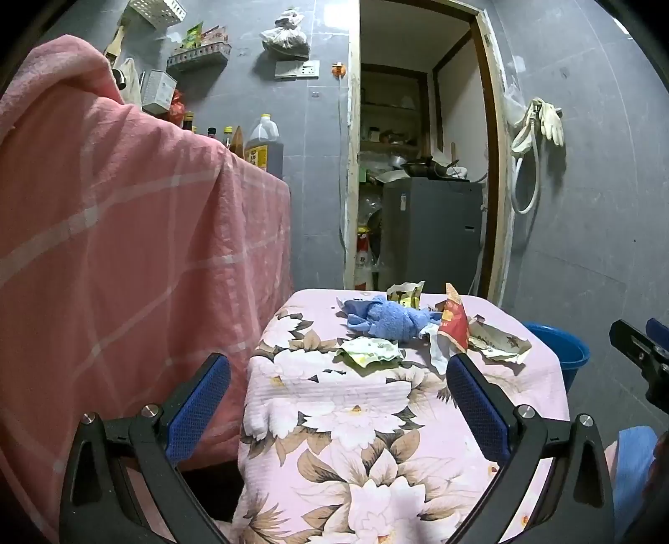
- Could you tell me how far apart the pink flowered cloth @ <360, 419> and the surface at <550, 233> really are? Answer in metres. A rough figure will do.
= 1.10
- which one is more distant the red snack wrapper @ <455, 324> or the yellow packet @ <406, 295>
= yellow packet
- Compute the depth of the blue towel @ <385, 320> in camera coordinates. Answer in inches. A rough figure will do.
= 13
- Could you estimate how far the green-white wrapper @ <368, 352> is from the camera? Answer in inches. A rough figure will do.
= 11
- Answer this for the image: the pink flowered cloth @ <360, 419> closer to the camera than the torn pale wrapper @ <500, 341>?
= Yes
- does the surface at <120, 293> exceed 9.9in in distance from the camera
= No
